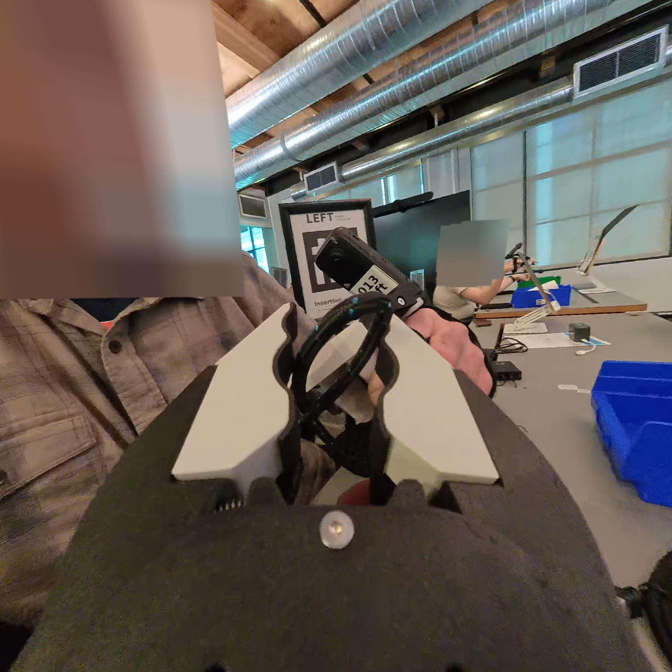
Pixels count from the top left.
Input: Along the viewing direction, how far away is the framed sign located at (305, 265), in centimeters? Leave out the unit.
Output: 71.2
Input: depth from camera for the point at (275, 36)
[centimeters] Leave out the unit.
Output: 280.1
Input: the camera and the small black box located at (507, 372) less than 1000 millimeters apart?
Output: Yes
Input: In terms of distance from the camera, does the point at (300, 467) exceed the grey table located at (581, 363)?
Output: No
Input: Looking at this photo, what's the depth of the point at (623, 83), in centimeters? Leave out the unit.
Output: 295.1
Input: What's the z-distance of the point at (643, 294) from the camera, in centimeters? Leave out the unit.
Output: 372.9
